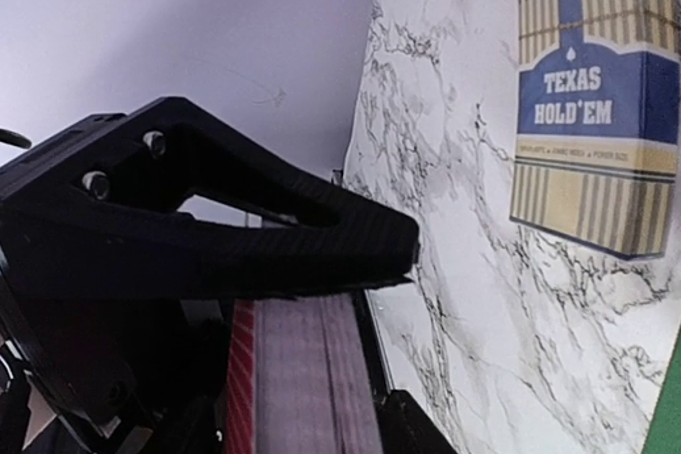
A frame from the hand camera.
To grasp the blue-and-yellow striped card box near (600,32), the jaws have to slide right.
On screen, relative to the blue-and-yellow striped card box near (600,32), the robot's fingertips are lower.
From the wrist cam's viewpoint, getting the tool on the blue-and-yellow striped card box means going up.
